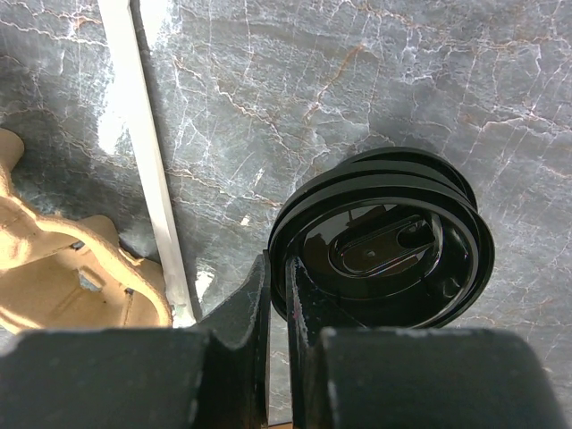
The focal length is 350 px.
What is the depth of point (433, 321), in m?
0.15
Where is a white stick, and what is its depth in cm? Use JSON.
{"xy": [173, 272], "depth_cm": 22.7}
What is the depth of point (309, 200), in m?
0.14
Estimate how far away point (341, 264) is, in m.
0.16
